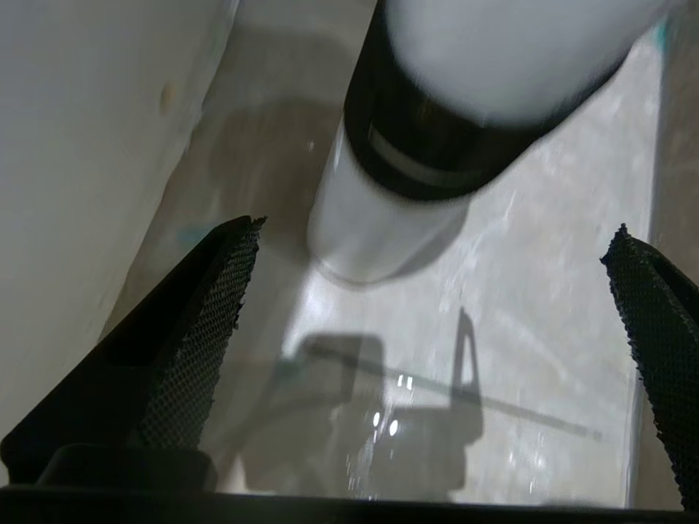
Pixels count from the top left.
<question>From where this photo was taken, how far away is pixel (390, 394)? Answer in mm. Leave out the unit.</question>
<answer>276</answer>
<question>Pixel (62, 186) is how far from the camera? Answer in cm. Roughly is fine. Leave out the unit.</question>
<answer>20</answer>
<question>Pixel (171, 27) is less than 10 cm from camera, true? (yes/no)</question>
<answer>No.</answer>
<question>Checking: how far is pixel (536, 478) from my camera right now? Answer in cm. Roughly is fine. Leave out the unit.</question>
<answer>28</answer>
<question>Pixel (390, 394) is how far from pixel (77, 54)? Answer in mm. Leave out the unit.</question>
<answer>223</answer>
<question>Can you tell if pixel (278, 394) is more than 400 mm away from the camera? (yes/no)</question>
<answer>No.</answer>
